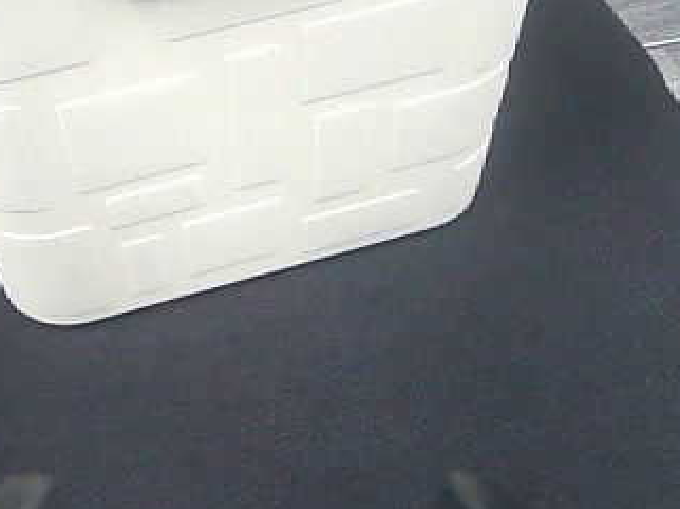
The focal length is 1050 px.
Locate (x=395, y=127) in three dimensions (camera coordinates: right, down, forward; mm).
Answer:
(18, -42, 358)

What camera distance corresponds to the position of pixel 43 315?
38.5 cm

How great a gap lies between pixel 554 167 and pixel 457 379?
116 millimetres

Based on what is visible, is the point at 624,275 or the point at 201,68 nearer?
the point at 201,68

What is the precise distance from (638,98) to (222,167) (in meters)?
0.22

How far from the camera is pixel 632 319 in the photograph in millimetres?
406

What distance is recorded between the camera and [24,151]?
31.0 cm

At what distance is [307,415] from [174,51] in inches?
5.65

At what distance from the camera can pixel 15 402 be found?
0.38 metres

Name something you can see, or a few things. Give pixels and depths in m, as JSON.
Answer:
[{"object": "white basket", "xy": [197, 123], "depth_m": 0.325}]

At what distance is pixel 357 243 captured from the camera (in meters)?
0.41

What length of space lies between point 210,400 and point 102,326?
0.179 feet

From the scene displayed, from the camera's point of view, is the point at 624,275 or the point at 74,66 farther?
the point at 624,275

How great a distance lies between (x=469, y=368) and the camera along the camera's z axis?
1.282 ft

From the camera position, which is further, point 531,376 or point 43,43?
point 531,376

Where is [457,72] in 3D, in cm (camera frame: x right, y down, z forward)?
(3.7, -5.8, 34.6)

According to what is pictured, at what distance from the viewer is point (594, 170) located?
455 millimetres

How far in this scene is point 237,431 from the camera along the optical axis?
37.1 centimetres
